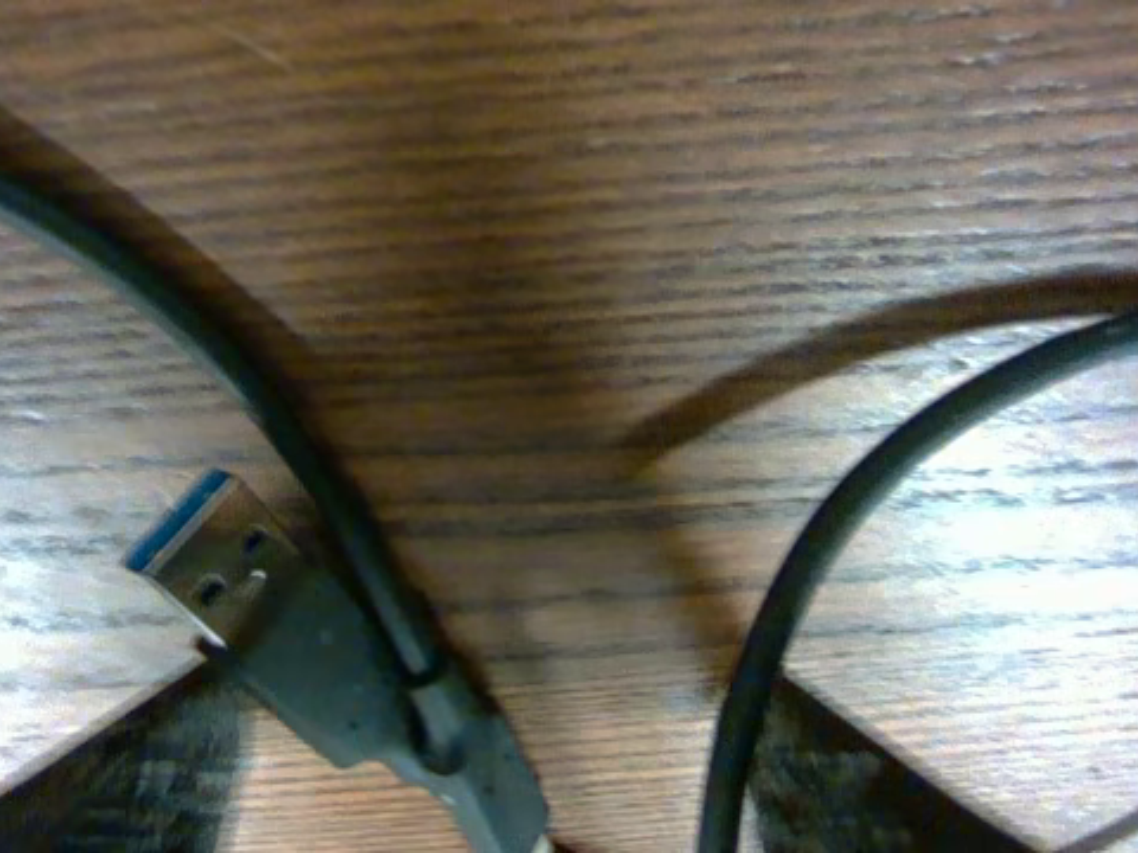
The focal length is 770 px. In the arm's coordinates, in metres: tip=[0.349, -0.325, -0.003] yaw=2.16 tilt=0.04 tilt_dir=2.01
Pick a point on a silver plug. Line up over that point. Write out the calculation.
Silver plug: pixel (214, 550)
Going straight down, the gripper lands at: (498, 681)
Gap right in the image: about -0.030 m
Gap up in the image: about 0.025 m
Image right, in the arm's axes = (cos(yaw), sin(yaw)) = (cos(2.16), sin(2.16)) = (-0.556, 0.831)
Image up, in the arm's axes = (-sin(yaw), cos(yaw)) = (-0.831, -0.556)
Move = gap right * image right + gap up * image up = -0.030 * (-0.556, 0.831) + 0.025 * (-0.831, -0.556) = (-0.004, -0.039) m
Goal = tip + move = (0.349, -0.325) + (-0.004, -0.039) = (0.345, -0.364) m
Length of the move = sqrt((-0.004)^2 + (-0.039)^2) = 0.039 m
Lined up before moving (within 0.02 m)? 0.039 >= 0.02, so no
